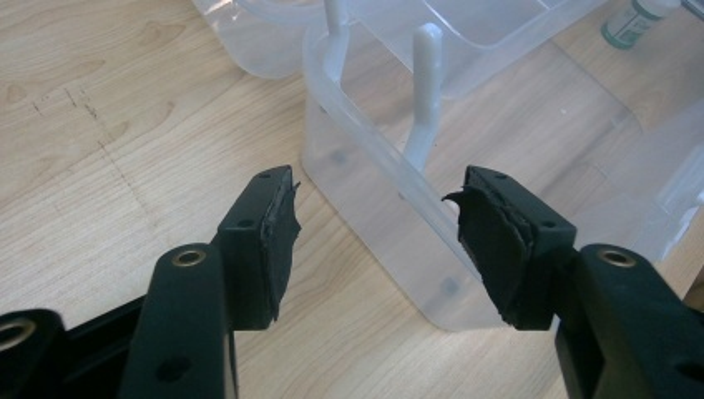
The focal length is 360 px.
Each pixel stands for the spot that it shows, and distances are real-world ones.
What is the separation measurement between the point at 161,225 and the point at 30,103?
12.7 cm

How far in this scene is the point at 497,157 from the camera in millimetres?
298

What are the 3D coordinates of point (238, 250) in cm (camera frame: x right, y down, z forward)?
(-2.5, 1.1, 7.8)

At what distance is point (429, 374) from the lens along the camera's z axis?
0.725 feet

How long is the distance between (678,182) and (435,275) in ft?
0.49

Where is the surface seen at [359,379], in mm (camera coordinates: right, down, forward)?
(4, 106, 213)

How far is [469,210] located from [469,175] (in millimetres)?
13

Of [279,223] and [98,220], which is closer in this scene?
[279,223]

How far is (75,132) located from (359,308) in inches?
8.72

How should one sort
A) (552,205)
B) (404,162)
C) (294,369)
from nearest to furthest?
1. (404,162)
2. (294,369)
3. (552,205)

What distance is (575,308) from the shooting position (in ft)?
0.24

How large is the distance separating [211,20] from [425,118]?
0.24 m

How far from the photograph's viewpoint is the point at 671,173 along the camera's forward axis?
0.22 metres

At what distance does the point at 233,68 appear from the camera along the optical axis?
283mm

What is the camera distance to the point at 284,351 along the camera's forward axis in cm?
21.1

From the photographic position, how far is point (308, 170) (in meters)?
0.25

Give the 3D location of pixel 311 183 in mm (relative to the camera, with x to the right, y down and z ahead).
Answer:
(-29, -11, 257)

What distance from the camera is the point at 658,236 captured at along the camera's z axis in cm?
17.4

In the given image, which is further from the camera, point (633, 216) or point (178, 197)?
point (178, 197)

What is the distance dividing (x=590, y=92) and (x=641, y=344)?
379mm

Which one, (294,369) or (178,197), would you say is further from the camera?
(178,197)

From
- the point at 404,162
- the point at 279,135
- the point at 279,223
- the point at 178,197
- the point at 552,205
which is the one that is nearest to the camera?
the point at 279,223

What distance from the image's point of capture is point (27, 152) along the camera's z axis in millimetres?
228
